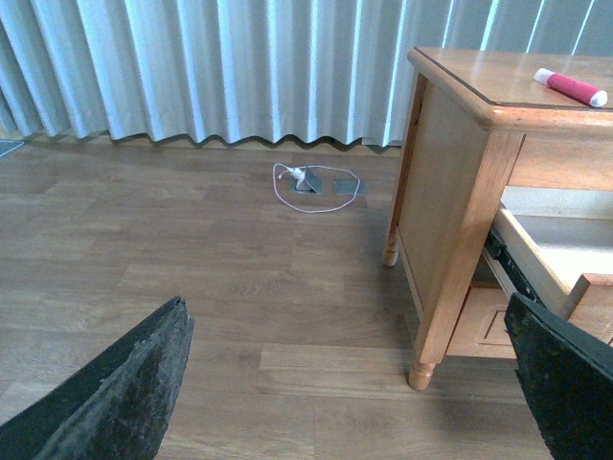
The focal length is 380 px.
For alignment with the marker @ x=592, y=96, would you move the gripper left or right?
right
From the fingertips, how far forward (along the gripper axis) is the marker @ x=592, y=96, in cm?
31.8 cm
